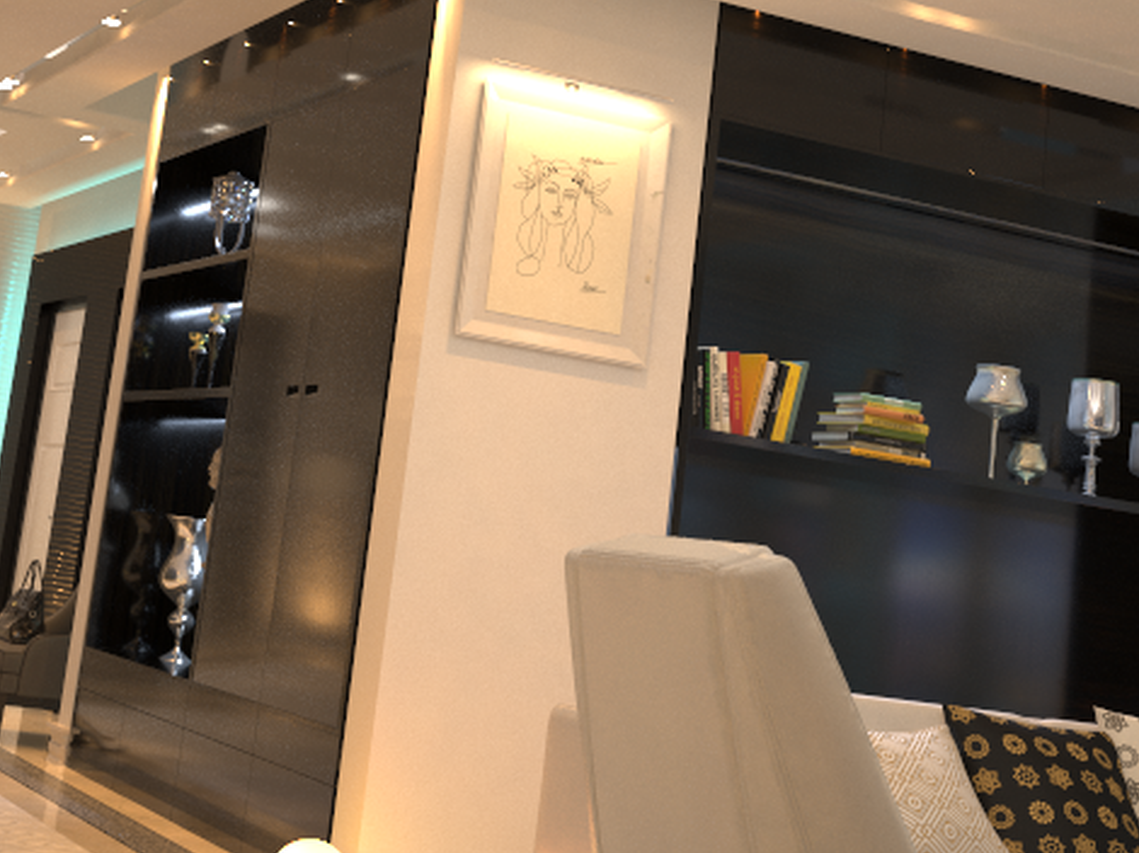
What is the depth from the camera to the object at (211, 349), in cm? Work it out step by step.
Edge pixels: (221, 302), (191, 386)
True size parallel to the image plane: about 33.2 cm
Size in the image = sqrt((221 - 191)^2 + (386 - 302)^2) = 89 px
Focal length: about 2150 px
Distance = focal length * true size / size in the image = 2150 * 33.2 / 89 = 802.0 cm
